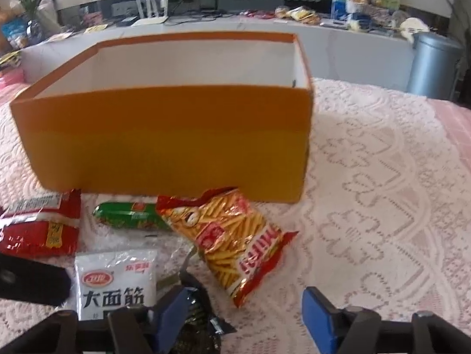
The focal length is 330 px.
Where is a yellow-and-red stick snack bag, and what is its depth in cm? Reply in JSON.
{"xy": [233, 240], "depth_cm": 22.4}
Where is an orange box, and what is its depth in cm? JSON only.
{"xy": [172, 145], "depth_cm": 27.0}
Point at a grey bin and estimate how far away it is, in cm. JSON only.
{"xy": [432, 63], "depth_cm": 124.7}
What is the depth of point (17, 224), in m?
0.251
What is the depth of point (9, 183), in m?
0.338
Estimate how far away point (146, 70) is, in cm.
42.2
